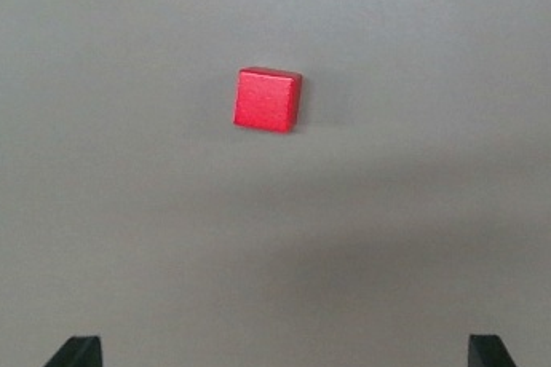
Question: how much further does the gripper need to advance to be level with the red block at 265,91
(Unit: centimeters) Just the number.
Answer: 37.5

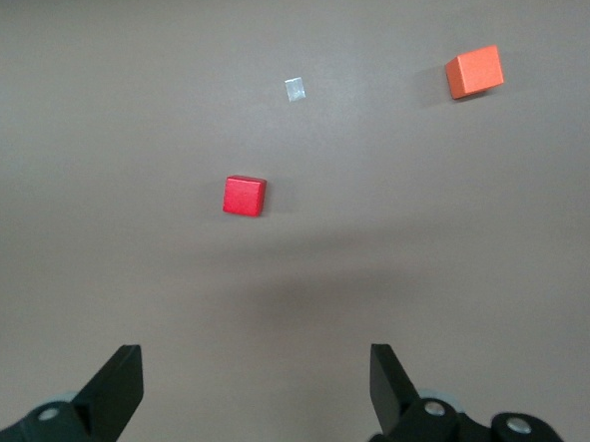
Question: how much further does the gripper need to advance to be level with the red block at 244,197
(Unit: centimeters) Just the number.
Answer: 37.3

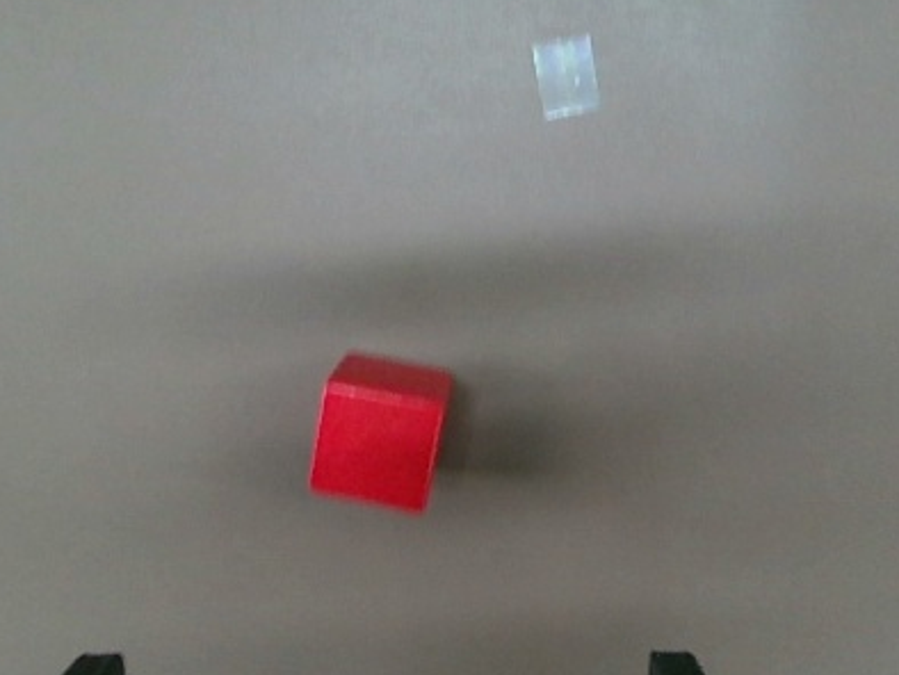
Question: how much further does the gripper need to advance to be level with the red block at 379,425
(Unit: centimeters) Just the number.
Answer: 18.9

